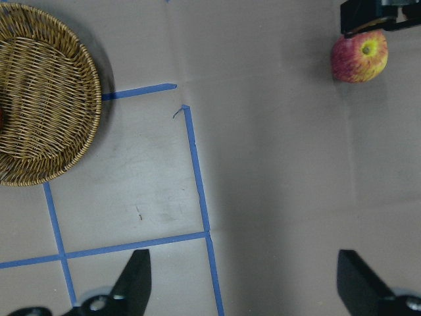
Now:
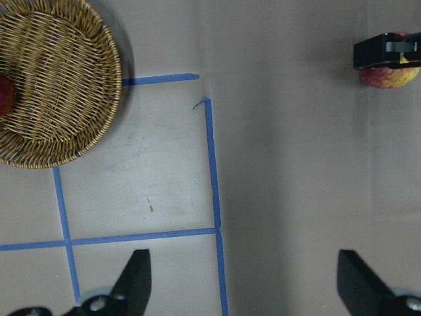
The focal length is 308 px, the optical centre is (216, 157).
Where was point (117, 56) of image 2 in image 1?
[95, 72]
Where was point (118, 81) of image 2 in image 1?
[97, 96]
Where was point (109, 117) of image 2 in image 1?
[92, 131]
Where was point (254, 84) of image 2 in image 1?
[231, 89]
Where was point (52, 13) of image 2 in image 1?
[33, 37]
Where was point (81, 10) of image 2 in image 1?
[58, 32]
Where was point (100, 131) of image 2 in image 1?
[84, 145]
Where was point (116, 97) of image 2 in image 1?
[97, 112]
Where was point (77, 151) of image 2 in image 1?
[63, 166]
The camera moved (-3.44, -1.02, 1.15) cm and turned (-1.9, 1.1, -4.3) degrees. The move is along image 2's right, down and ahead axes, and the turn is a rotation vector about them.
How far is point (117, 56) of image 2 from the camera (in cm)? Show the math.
Same point in image 1: (95, 72)
Lens distortion: small
Without the rotation = (95, 72) rotated by (1.9, -1.1, 4.3) degrees = (94, 51)
Shift in x = 94 - 117 = -23 px
Pixels from centre = 94 - 216 = -122 px
Depth = (focal length * move right - pixels from centre * move ahead) / shift = (308 * (-3.44) - (-122) * 1.15) / (-23) = (-1059.52 - (-140.3)) / (-23) = -919.22 / (-23) = 40.0 cm
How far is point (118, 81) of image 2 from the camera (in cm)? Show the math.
Same point in image 1: (97, 96)
Lens distortion: small
Without the rotation = (97, 96) rotated by (1.9, -1.1, 4.3) degrees = (95, 76)
Shift in x = 95 - 118 = -23 px
Pixels from centre = 95 - 216 = -121 px
Depth = (focal length * move right - pixels from centre * move ahead) / shift = (308 * (-3.44) - (-121) * 1.15) / (-23) = (-1059.52 - (-139.15)) / (-23) = -920.37 / (-23) = 40.0 cm
